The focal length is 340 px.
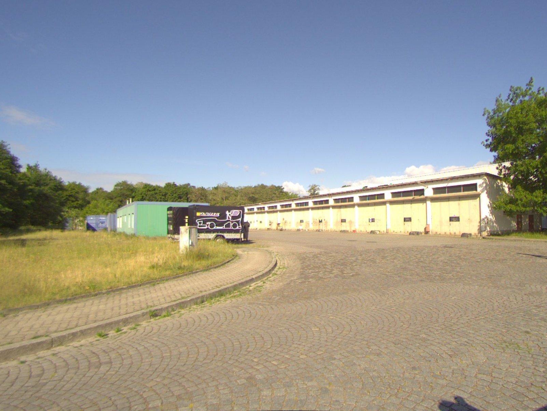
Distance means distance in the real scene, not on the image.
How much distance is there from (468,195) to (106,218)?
4597 cm

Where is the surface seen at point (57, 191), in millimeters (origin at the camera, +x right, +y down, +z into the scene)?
(-50574, -3102, 82159)

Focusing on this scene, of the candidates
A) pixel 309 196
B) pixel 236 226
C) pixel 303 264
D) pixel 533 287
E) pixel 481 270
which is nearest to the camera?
pixel 533 287

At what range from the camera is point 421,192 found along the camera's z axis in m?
36.4

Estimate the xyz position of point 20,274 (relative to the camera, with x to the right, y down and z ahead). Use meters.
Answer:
(-5.04, 1.32, 7.02)

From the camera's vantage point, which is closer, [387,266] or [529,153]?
[387,266]

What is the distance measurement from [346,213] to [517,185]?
2417 cm

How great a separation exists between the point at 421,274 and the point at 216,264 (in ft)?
20.0

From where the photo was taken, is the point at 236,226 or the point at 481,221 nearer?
the point at 236,226

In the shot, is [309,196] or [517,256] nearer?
[517,256]

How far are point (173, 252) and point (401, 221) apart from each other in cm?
3324

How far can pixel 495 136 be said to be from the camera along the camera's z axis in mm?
29763

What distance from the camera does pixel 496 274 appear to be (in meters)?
8.68

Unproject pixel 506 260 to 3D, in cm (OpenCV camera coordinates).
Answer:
(826, 186, 1150)

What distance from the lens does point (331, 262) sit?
39.1 ft

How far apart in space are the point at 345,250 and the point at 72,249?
10889 mm

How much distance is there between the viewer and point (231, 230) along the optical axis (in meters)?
20.8

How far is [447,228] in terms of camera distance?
33295 millimetres

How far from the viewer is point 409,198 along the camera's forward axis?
37.8 meters

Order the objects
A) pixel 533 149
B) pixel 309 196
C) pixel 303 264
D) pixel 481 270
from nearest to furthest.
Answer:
pixel 481 270 < pixel 303 264 < pixel 533 149 < pixel 309 196

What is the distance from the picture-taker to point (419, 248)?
650 inches

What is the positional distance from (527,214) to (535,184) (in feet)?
29.3

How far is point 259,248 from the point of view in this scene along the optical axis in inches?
644
